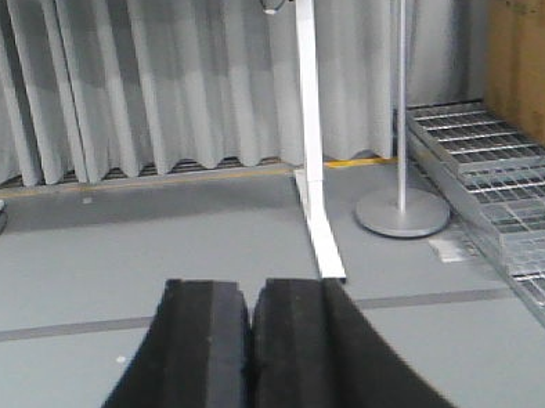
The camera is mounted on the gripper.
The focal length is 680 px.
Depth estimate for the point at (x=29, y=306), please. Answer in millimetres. 1771 mm
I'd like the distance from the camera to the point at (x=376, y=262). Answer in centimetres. 185.5 cm
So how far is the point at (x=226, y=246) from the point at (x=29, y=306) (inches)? 21.4 in
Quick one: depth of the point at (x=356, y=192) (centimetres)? 222.0 cm
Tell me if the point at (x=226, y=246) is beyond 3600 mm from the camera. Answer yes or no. No
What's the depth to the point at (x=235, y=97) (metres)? 2.270 m
